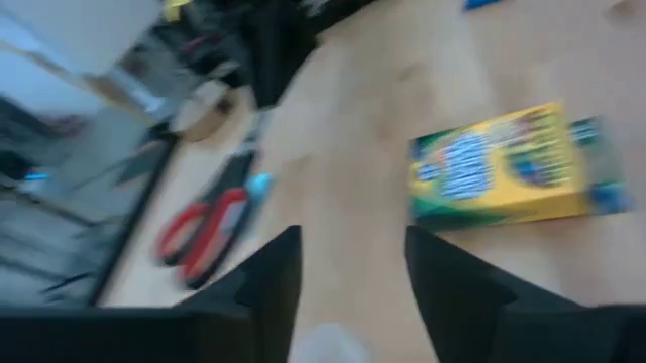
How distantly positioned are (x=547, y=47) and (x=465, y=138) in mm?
123

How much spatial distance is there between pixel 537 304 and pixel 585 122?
0.216 metres

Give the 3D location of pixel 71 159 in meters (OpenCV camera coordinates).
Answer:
(-2.751, -0.268, 3.503)

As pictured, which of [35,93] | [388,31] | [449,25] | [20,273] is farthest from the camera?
[35,93]

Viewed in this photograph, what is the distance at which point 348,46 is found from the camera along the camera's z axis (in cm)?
46.9

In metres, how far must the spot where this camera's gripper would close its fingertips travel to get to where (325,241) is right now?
0.181

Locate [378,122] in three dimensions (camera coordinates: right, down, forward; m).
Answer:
(0.054, -0.064, 0.338)

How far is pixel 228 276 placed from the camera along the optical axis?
71mm

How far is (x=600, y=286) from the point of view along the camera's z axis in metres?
0.164

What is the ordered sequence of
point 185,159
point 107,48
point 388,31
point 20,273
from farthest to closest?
point 20,273, point 185,159, point 107,48, point 388,31

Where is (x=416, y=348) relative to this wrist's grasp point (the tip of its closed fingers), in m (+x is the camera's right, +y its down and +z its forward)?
(0.045, 0.080, 0.087)

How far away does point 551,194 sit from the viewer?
17.6 cm

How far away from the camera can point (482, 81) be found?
28.7cm

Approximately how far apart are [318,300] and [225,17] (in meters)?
0.252

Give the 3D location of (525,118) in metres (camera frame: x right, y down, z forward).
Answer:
(0.130, -0.043, 0.210)

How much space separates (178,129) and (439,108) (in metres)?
0.475

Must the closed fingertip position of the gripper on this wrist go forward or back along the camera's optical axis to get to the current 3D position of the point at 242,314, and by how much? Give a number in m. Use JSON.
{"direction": "back", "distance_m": 0.054}

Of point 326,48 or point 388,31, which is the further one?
point 326,48

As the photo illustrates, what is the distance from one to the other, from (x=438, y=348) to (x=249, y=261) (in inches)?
2.08

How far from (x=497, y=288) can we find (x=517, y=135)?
17.7cm

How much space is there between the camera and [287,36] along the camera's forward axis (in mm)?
277

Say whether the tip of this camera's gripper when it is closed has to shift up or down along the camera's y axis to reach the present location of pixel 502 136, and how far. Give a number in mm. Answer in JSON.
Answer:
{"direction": "up", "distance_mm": 51}

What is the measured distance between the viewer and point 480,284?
66 millimetres

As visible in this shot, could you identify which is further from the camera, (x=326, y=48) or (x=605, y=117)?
(x=326, y=48)

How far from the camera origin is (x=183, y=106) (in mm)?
651

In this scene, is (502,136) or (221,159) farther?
(221,159)

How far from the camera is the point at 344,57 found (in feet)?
1.506
